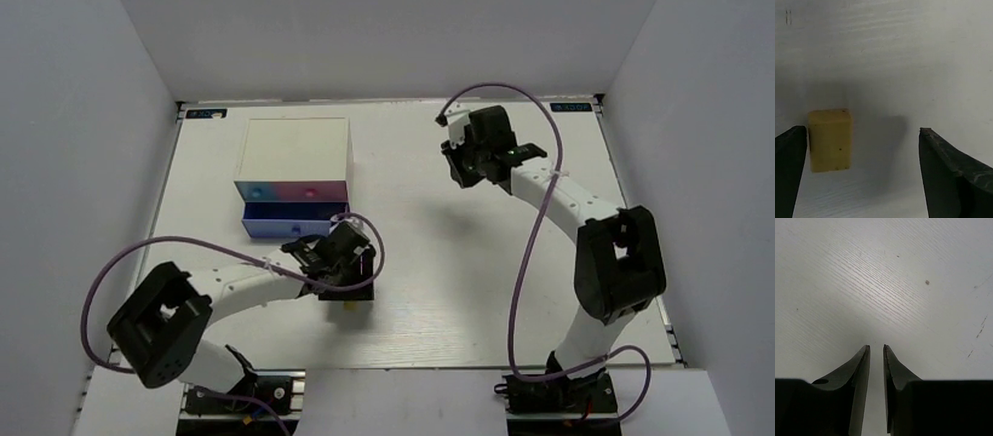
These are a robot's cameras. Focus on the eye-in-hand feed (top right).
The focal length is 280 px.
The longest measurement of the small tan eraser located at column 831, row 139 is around 3.4 centimetres.
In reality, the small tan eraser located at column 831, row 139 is 2.2 centimetres wide.
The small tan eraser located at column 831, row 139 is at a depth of 14.7 centimetres.
